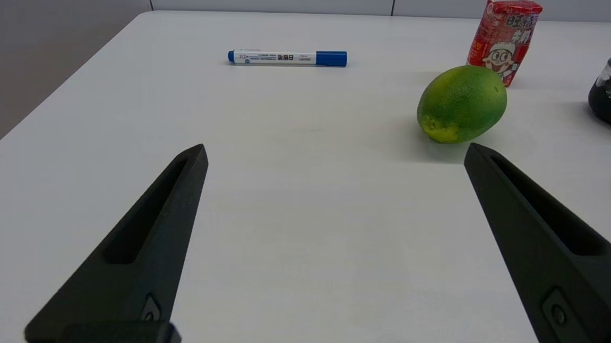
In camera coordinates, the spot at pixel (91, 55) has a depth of 0.617 m.
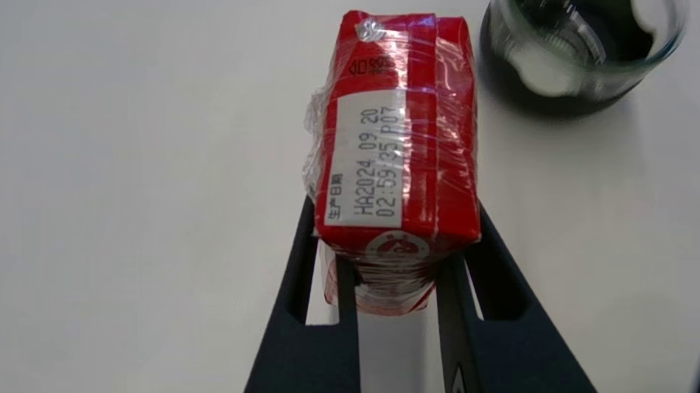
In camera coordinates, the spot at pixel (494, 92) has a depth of 0.238 m.
